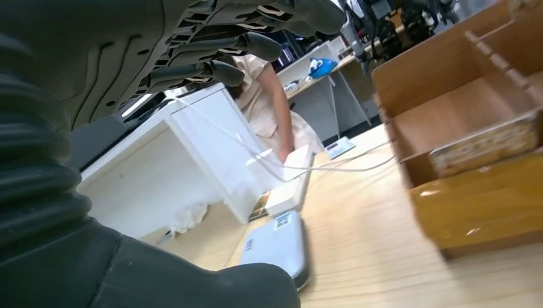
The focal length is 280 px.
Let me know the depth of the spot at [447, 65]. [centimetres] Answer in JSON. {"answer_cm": 28.2}
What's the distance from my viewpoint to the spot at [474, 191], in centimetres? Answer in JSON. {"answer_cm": 17.1}
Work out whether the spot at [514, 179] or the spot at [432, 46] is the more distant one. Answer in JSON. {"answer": "spot at [432, 46]"}
